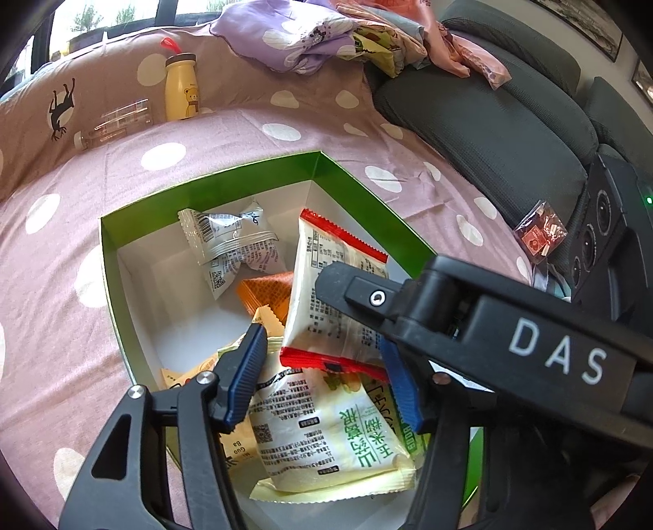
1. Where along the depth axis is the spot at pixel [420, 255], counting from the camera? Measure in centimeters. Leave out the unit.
18.5
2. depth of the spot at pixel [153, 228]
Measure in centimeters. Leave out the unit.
15.6
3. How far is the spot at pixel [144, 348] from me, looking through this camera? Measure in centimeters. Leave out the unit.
11.5
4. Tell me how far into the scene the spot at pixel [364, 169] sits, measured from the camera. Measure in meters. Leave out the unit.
0.385
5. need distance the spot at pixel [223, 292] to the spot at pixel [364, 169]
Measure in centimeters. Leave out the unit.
30.6
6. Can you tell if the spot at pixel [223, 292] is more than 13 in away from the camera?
no
